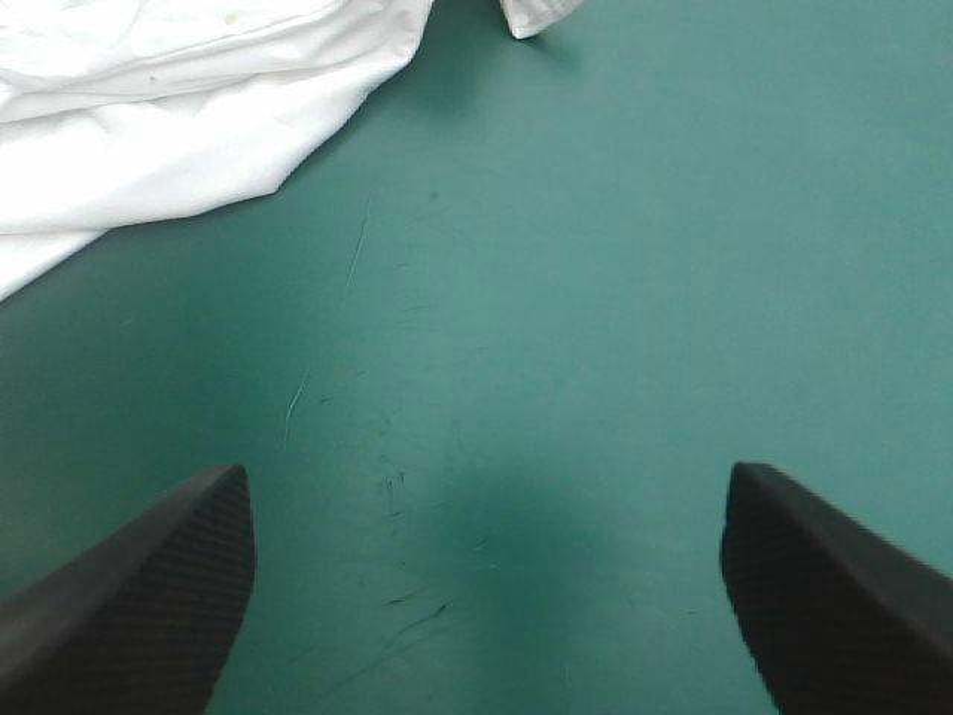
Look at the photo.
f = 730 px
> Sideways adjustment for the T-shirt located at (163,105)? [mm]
About 149 millimetres left, I think.
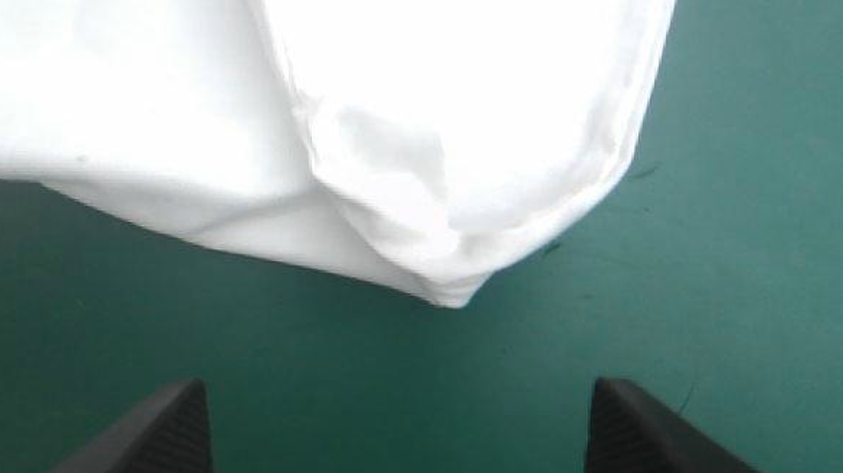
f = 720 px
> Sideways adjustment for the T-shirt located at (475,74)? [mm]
About 23 millimetres right, I think.
